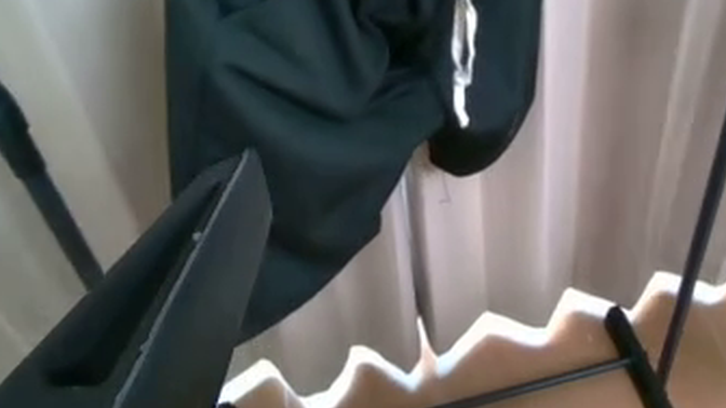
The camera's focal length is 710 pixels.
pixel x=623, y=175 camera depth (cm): 113
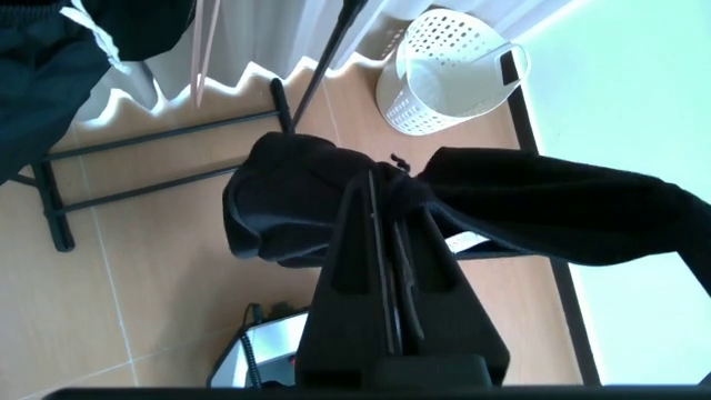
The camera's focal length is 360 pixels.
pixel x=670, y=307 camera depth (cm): 123
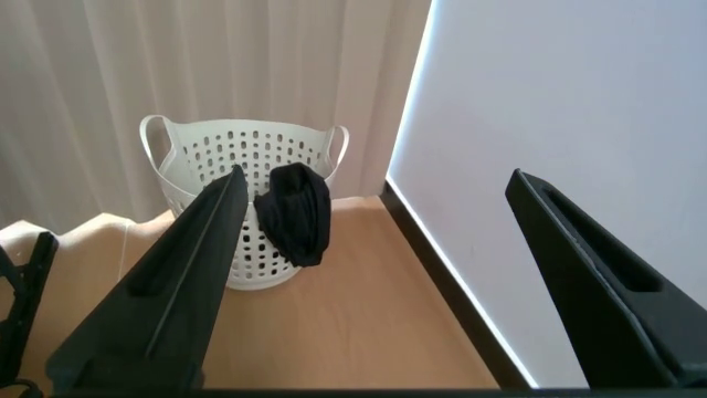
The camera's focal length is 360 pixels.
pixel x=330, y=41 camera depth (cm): 91
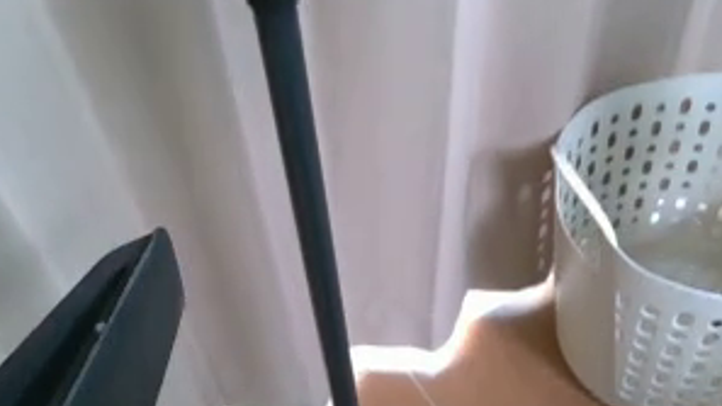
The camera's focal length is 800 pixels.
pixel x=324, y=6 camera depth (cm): 75
